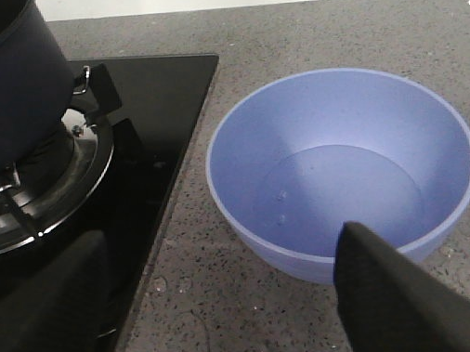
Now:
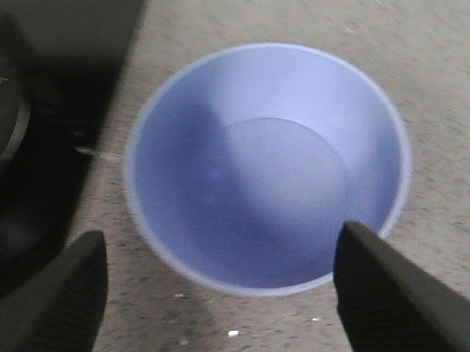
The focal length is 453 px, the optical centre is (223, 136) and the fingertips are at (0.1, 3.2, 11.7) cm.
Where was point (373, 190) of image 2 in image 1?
[444, 200]
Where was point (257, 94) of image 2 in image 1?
[323, 121]
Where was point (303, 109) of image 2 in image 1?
[369, 133]
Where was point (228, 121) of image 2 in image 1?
[295, 148]
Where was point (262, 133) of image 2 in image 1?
[329, 159]
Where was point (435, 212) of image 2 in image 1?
out of view
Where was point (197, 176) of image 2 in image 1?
[269, 197]
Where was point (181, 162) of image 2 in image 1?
[253, 183]
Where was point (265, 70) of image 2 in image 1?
[329, 96]
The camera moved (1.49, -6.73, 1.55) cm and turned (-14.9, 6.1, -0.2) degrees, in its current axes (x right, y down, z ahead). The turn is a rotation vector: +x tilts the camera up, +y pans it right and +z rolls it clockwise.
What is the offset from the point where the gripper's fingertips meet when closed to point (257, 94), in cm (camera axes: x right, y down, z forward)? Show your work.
Same point in image 1: (323, 121)
Lens distortion: small
With the camera's turn undone = (323, 121) rotated by (14.9, -6.1, 0.2) degrees = (277, 1)
Parallax in y = 1 − 94 = -93 px
Pixels from centre = 1 − 136 = -135 px
Depth = (focal length × move down − pixels from centre × move ahead) / parallax = (453 × (-6.73) − (-135) × 1.55) / (-93) = (-3048.69 − (-209.25)) / (-93) = -2839.44 / (-93) = 30.5 cm
Right of the camera = (x − centre x) × depth / focal length = (257 − 223) × 30.5 / 453 = 2.3 cm
Down from the camera = (y − centre y) × depth / focal length = (94 − 136) × 30.5 / 453 = -2.8 cm
From the fingertips = (right, down, depth) − fingertips = (2.3, -2.8, 30.5) − (0.1, 3.2, 11.7) = (2.2, -6.0, 18.8) cm
Is that point where the fingertips would close? no
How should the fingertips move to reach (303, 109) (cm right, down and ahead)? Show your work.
Same point in image 1: (369, 133)
Lens distortion: small
With the camera's turn undone = (369, 133) rotated by (14.9, -6.1, 0.2) degrees = (322, 14)
Parallax in y = 14 − 109 = -95 px
Pixels from centre = 14 − 136 = -122 px
Depth = (focal length × move down − pixels from centre × move ahead) / parallax = (453 × (-6.73) − (-122) × 1.55) / (-95) = (-3048.69 − (-189.1)) / (-95) = -2859.59 / (-95) = 30.1 cm
Right of the camera = (x − centre x) × depth / focal length = (303 − 223) × 30.1 / 453 = 5.3 cm
Down from the camera = (y − centre y) × depth / focal length = (109 − 136) × 30.1 / 453 = -1.8 cm
From the fingertips = (right, down, depth) − fingertips = (5.3, -1.8, 30.1) − (0.1, 3.2, 11.7) = (5.2, -5.0, 18.4) cm
Is that point where the fingertips would close? no
